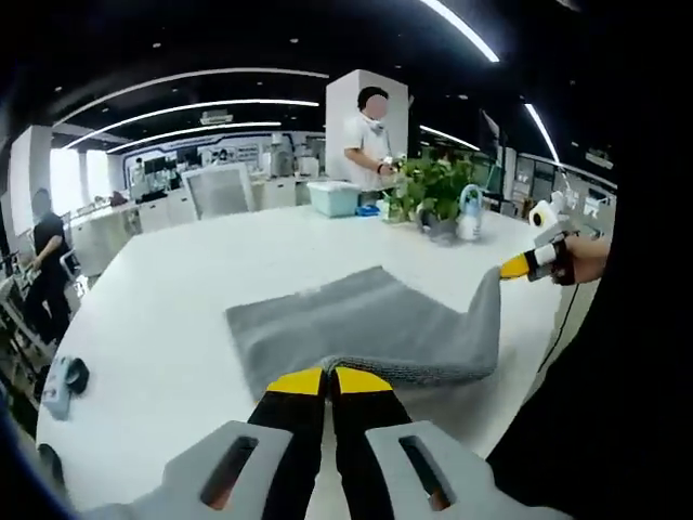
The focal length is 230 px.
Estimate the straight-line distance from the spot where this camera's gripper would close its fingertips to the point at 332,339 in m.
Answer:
0.196

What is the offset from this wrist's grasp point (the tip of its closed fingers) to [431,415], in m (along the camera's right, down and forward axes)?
(0.107, 0.117, 0.073)

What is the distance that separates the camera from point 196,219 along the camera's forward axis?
1.238 m

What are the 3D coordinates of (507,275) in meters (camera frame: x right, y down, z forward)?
(0.222, 0.015, 0.238)

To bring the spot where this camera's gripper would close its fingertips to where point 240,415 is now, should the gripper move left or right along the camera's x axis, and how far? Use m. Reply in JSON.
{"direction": "left", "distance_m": 0.102}

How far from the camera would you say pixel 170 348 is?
10.36 inches

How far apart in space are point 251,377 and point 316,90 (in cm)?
512.6

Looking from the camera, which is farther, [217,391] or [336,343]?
[336,343]

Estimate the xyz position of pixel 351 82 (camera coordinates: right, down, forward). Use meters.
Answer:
(0.232, -2.904, 2.836)

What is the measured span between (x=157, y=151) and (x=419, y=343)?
6598mm

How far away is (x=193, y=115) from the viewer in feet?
12.947

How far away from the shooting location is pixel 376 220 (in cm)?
94.6

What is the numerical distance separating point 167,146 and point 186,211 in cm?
397.1

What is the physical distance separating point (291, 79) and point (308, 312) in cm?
456.9

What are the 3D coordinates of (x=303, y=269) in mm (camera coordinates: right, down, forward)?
(-76, 12, 519)

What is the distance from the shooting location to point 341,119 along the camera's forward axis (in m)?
3.283

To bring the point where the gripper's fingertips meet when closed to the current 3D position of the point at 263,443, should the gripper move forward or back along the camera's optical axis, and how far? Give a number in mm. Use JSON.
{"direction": "back", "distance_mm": 78}

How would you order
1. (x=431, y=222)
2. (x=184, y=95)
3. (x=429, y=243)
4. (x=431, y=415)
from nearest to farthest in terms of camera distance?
(x=431, y=415), (x=429, y=243), (x=431, y=222), (x=184, y=95)

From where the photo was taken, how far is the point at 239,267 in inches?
20.45

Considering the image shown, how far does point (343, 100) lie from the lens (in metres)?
3.119

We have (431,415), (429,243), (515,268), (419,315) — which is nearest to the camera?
(431,415)

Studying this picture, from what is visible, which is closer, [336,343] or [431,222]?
[336,343]

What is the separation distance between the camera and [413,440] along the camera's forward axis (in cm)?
5.0

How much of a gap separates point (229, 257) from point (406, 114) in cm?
392.6

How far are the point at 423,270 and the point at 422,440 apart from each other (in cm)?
51.9

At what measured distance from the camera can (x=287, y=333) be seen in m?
0.319
